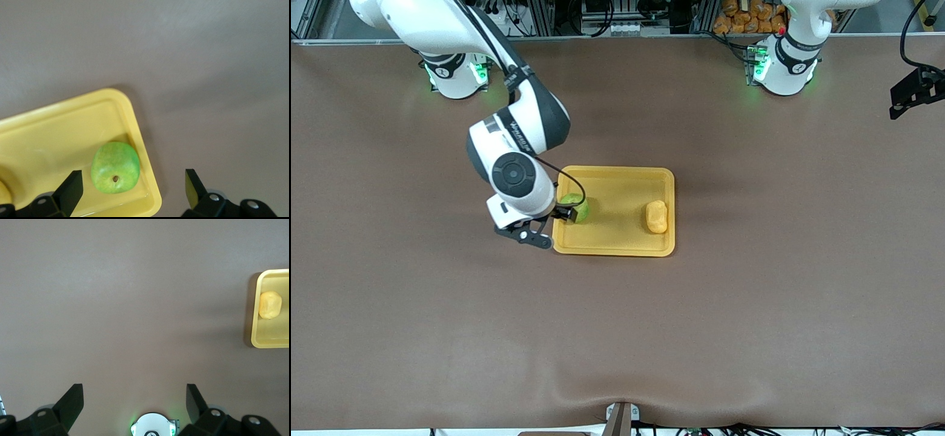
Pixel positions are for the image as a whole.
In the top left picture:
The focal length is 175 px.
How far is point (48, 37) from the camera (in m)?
0.26
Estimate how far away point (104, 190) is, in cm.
26.5
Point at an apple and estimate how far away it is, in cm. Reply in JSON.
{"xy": [115, 168], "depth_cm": 25.4}
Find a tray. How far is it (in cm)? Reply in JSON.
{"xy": [54, 135], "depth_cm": 29.7}
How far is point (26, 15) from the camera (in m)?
0.25
